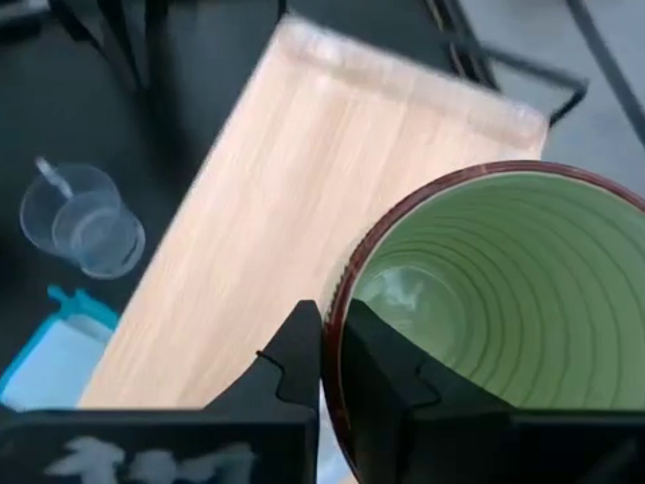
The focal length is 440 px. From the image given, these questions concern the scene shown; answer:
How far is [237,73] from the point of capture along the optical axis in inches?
17.87

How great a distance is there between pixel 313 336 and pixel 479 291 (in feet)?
0.29

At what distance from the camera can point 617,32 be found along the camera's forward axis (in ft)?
5.93

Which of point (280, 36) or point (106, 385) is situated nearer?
point (106, 385)

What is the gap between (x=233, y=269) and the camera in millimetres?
243

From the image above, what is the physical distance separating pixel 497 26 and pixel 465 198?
193.4 cm

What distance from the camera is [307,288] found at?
0.25m

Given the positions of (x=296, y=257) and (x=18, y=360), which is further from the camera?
(x=18, y=360)

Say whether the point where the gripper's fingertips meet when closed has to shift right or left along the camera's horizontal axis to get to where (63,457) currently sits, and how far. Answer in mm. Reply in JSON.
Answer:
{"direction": "left", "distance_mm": 22}

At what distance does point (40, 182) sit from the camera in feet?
1.03

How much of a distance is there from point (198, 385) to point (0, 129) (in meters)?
0.36

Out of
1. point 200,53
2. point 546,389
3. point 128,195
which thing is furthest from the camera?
point 200,53

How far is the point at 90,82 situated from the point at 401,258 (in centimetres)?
41.6

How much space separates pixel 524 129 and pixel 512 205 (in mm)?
210

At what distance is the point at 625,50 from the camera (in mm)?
1783

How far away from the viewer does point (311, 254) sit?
0.828 ft

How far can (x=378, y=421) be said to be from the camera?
6.8 cm

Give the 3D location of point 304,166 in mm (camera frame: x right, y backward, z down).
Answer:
(-12, -270, -47)

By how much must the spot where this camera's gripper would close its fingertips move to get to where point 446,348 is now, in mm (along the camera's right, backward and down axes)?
(42, -47, 19)

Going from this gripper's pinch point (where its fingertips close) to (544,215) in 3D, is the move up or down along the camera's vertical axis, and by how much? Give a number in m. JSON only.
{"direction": "up", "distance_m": 0.026}

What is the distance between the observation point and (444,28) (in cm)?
50.6

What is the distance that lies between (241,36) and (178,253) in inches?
12.74

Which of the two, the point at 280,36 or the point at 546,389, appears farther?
the point at 280,36

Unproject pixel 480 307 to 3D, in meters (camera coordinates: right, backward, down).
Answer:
(0.053, -0.152, 0.022)

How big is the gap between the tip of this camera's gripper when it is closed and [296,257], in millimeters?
142

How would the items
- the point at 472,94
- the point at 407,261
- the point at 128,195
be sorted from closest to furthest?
the point at 407,261
the point at 472,94
the point at 128,195

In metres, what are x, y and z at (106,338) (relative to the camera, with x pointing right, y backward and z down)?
(-0.180, -0.346, 0.080)
